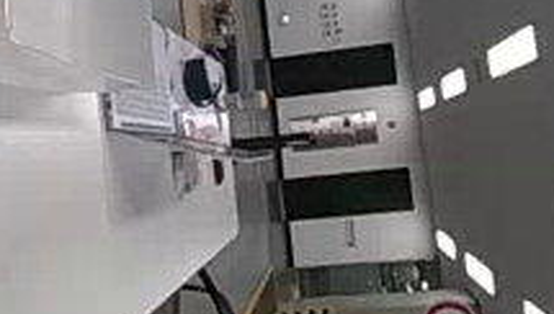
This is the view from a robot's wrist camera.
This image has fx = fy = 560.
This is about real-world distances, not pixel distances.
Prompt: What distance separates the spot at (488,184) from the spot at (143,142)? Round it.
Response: Just about 5.6 metres.

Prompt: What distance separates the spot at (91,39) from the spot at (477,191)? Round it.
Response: Just about 6.4 metres.

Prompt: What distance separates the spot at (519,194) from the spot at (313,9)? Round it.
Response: Just about 4.3 metres.

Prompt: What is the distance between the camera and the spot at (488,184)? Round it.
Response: Somewhere near 6.1 metres.

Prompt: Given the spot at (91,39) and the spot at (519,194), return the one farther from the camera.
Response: I'd go with the spot at (519,194).

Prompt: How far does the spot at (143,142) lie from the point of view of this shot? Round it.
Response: 1.1 metres.

